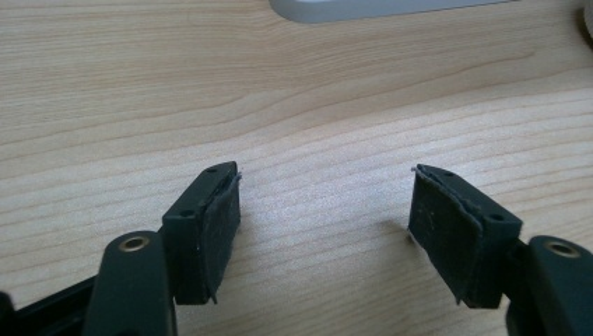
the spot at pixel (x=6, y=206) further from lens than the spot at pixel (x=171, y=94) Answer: No.
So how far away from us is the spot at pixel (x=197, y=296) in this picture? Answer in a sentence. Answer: In camera coordinates, the spot at pixel (x=197, y=296) has a depth of 69 mm.
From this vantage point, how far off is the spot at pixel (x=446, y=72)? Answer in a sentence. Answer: The distance between the lens and the spot at pixel (x=446, y=72) is 153 mm.
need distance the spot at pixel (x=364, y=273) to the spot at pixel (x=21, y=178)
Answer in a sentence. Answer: The vector from the spot at pixel (x=364, y=273) to the spot at pixel (x=21, y=178) has a length of 130 mm.
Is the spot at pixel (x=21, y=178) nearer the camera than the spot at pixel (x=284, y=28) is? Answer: Yes.
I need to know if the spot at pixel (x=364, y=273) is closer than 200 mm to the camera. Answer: Yes.
